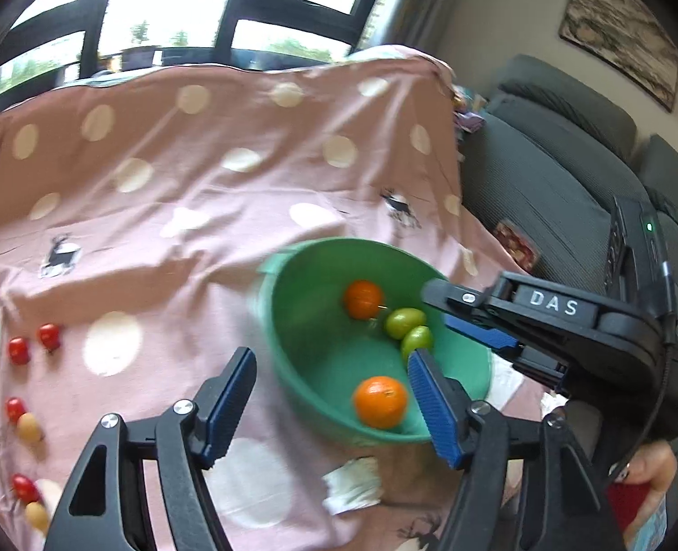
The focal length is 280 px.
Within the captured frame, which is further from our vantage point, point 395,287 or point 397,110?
point 397,110

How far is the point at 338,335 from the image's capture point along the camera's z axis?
27.7cm

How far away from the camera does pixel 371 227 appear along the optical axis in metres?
0.458

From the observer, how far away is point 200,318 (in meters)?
0.221

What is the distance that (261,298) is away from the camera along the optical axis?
0.189 m

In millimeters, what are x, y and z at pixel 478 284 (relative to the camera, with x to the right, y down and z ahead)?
(256, 16, 462)

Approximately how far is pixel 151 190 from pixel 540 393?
2.180 ft

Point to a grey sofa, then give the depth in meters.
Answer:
(536, 190), 0.551 meters

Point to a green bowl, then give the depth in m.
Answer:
(289, 303), 0.248 m

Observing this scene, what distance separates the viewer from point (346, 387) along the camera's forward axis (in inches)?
9.35

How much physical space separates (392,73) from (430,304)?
1.971 ft

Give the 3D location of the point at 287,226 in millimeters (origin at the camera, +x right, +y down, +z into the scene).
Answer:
(-73, -69, 383)

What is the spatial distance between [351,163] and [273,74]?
0.919 feet

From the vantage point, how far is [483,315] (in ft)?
0.413

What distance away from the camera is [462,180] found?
64.0 centimetres

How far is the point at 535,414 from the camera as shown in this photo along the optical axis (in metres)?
0.270

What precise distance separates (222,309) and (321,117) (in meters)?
0.461

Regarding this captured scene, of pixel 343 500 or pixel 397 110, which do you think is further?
pixel 397 110

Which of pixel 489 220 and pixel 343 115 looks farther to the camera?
pixel 489 220
